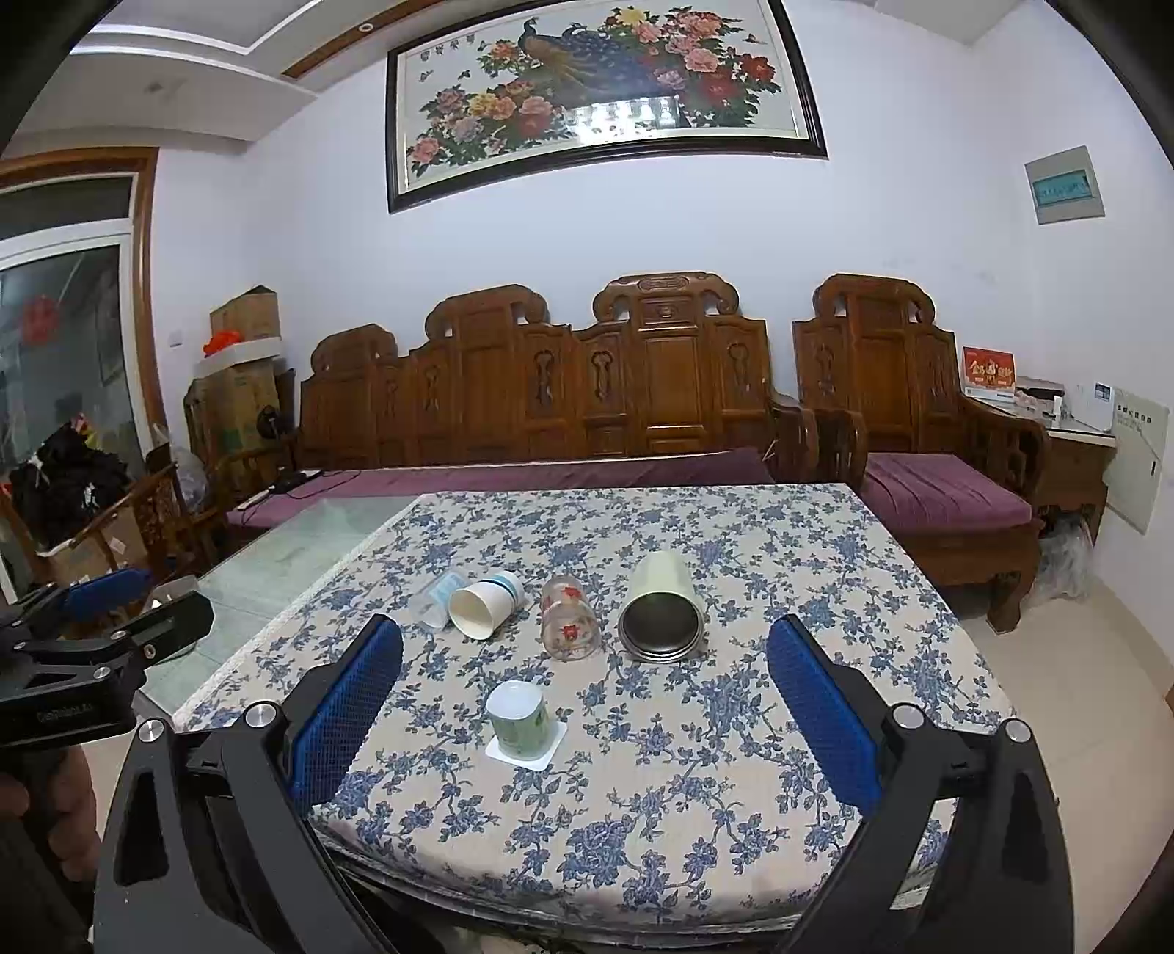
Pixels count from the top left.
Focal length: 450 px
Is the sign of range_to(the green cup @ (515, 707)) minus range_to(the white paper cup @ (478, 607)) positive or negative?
negative
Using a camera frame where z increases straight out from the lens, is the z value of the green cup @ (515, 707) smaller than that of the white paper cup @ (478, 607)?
yes
